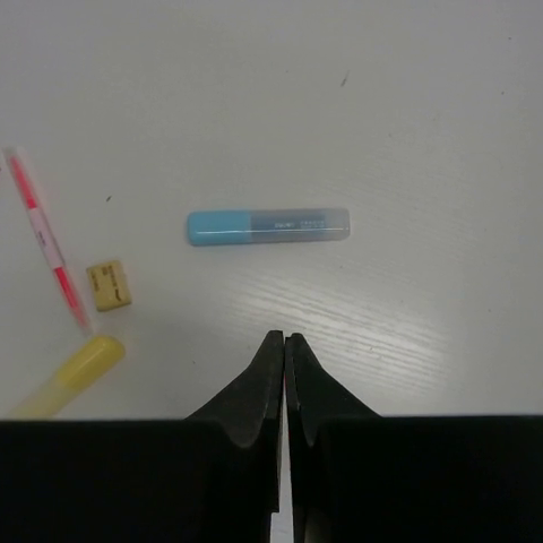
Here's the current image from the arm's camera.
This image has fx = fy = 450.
1. Dragging a cursor across the photo from the right edge to the left edge, which would it pass first, the yellow marker @ (101, 353) or the blue marker @ (279, 225)?
The blue marker
2. After rotating the image a quarter turn to the right, would the blue marker @ (279, 225) sit below or above the yellow marker @ (101, 353)?
Below
